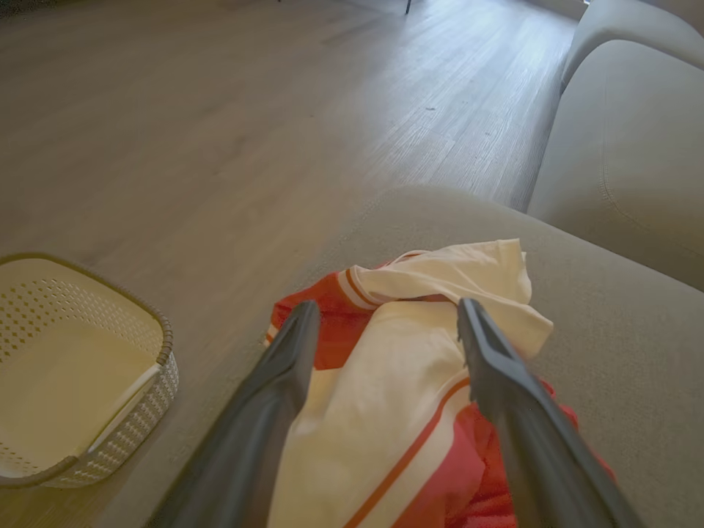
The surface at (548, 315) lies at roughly 26.9 cm from the camera.
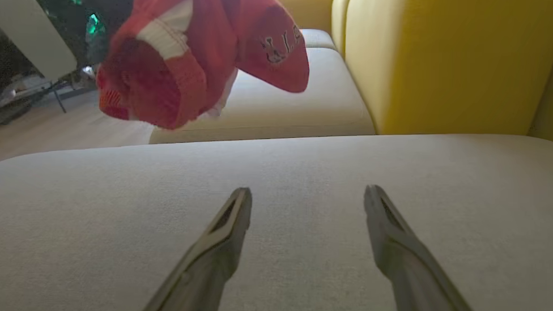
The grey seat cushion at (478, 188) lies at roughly 30.1 cm from the camera.
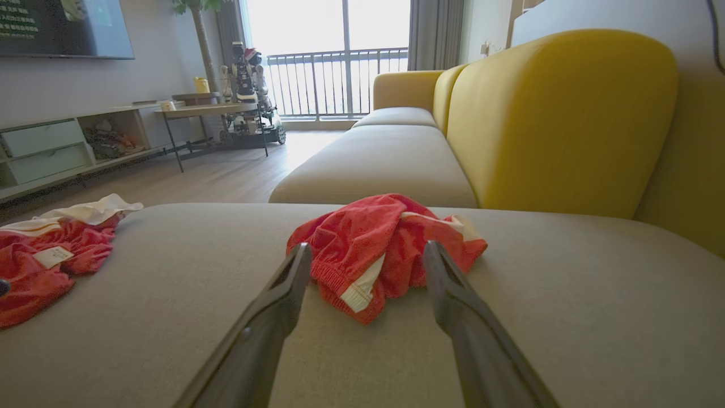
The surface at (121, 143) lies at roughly 211.7 cm from the camera.
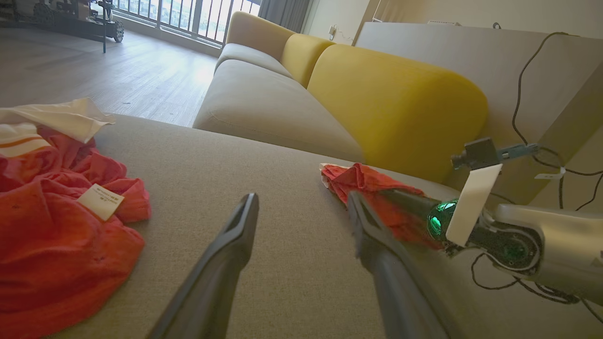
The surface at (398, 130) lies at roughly 75.9 cm from the camera.
